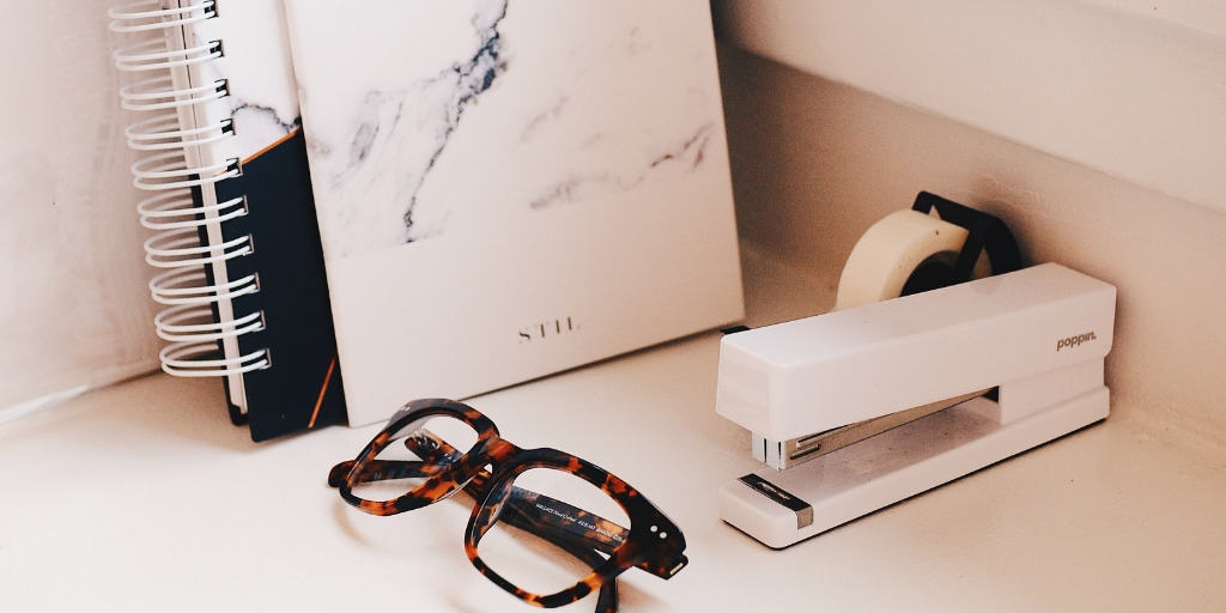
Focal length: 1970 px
Input: What's the depth to the white stapler, in inches? Use a full sentence.
Output: The distance between the camera and the white stapler comes out to 24.4 inches.
Input: Camera distance of the stapler base, in inches? Use a full sentence.
Output: The stapler base lies at roughly 24.9 inches from the camera.
Input: The clear tape roll: less than 10 inches from camera?
Output: No
Input: Can you tell how far the eyeglass lens at 552,530 is from the camera, in inches? Use a full sentence.
Output: Measured from the camera, the eyeglass lens at 552,530 is 24.2 inches away.
Input: In this picture, how far from the camera is point 406,516, in inches? Tell me briefly.
Output: The photo places point 406,516 at a depth of 25.1 inches.
